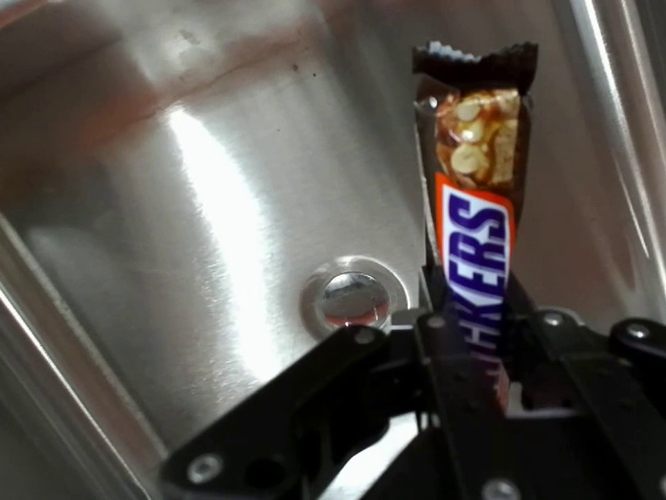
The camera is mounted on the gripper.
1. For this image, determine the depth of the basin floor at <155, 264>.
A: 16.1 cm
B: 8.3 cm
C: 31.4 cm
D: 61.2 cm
C
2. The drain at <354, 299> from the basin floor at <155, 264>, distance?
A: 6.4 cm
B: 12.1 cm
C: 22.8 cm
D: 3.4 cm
B
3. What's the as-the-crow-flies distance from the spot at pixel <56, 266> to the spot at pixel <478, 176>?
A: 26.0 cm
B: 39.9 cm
A
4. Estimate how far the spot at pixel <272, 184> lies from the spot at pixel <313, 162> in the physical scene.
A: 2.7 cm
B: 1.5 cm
A
